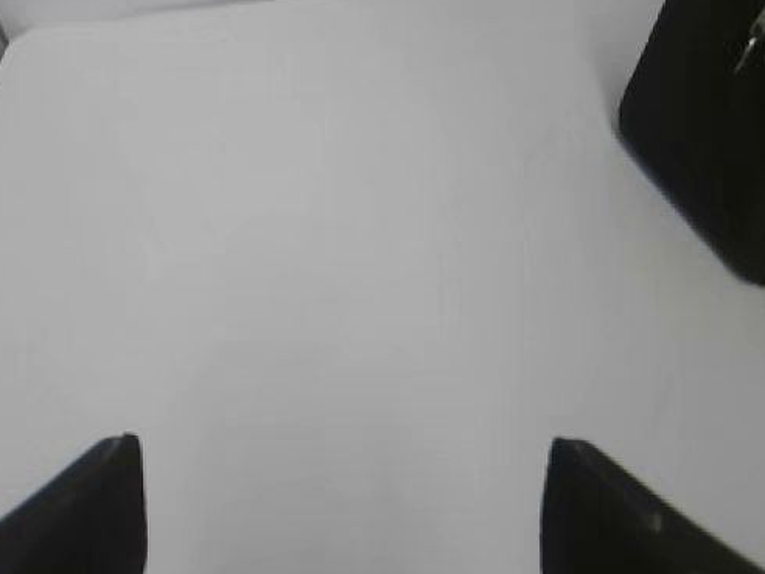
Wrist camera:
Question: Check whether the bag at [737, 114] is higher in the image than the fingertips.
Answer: Yes.

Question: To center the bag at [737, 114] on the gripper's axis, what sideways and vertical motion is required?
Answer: About 18.3 cm to the right and 2.6 cm up.

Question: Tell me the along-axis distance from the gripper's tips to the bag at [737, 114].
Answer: Approx. 25.9 cm.

